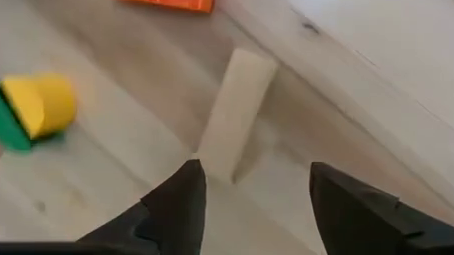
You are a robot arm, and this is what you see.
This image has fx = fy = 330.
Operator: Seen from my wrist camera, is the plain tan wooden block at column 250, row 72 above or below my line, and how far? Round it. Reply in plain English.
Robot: 2 cm up in the tool frame.
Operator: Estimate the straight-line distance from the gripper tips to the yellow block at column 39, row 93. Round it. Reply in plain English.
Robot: It measures 16 cm.
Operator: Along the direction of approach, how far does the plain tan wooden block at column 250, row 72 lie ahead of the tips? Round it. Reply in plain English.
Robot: That'd be 8 cm.
